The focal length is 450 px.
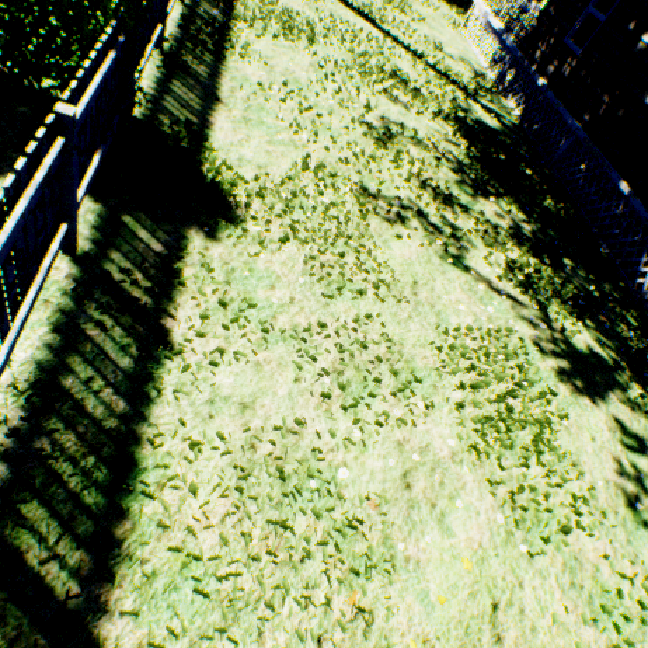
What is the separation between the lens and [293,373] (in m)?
4.44

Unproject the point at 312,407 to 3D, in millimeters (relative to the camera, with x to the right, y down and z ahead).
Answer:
(-122, 819, 4264)

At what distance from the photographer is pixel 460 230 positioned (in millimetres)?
7923

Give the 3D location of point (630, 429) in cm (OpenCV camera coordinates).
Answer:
(419, 148, 617)

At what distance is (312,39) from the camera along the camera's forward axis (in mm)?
10975

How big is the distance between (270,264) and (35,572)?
12.2 ft

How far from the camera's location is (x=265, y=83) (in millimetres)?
8541

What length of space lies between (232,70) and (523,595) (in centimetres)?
886

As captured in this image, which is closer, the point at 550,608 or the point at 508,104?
the point at 550,608

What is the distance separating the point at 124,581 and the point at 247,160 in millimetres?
5566

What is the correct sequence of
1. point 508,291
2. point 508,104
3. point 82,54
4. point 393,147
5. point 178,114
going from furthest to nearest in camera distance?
point 508,104 → point 393,147 → point 508,291 → point 178,114 → point 82,54

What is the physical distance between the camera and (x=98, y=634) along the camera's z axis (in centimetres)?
250

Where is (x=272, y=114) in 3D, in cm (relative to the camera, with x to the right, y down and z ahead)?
(-88, -347, 788)

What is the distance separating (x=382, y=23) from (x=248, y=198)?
11745 mm

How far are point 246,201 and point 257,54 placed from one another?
4.90 m

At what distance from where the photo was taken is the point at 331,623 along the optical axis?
3076 millimetres

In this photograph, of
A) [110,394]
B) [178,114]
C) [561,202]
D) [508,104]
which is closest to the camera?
[110,394]

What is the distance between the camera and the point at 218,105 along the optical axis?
730 centimetres

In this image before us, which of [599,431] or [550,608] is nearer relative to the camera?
[550,608]

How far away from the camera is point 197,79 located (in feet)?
24.9

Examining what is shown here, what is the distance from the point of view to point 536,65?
1383 centimetres

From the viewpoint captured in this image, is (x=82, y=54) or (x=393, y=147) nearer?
(x=82, y=54)

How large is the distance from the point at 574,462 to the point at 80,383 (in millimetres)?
5351
